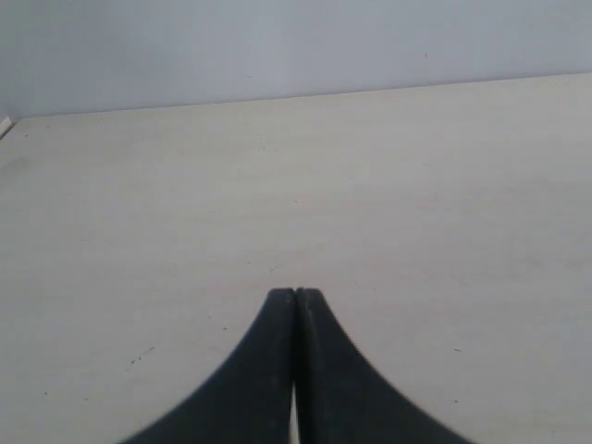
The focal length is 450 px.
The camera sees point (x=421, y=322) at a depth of 32.6 cm.
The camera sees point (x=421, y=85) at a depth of 67.1 cm.
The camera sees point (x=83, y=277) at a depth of 38.4 cm.
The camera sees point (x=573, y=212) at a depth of 41.4 cm.
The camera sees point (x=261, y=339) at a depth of 8.9 cm.
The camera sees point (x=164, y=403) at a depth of 28.8 cm.
